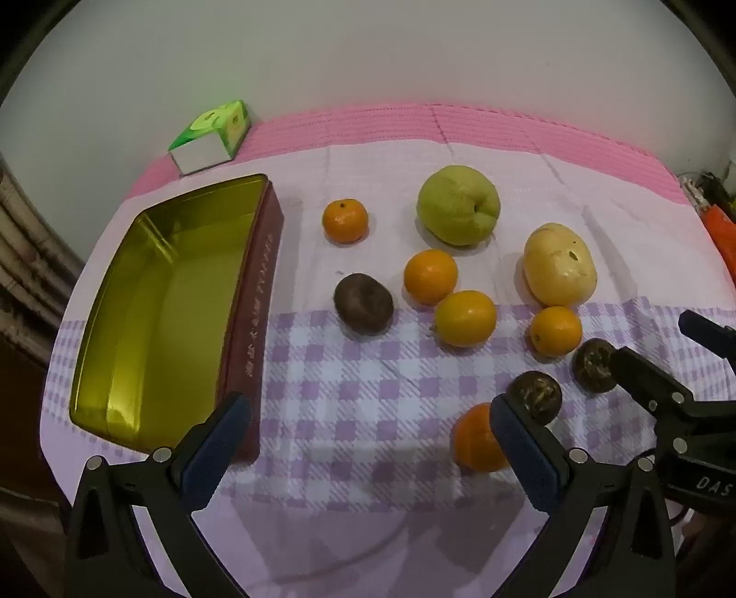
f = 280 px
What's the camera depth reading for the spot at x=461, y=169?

19.1 centimetres

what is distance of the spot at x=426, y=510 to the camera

13.2 centimetres

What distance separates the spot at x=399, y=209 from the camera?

25.4 centimetres

